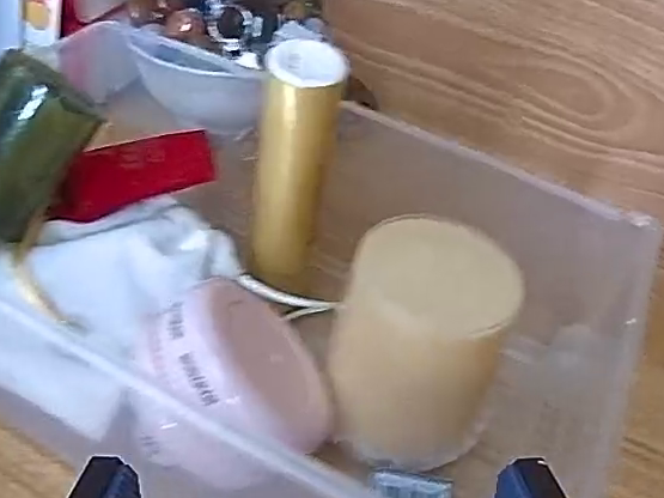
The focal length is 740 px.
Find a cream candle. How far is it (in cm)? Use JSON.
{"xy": [421, 334], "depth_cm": 21.0}
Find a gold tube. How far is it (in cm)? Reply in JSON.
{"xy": [296, 166], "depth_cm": 24.7}
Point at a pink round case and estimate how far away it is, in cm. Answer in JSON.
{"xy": [236, 388], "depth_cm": 19.8}
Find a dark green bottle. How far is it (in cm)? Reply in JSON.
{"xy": [8, 149], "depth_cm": 21.6}
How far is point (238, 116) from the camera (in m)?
0.330
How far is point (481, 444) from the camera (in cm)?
26.8
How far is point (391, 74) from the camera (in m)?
0.410
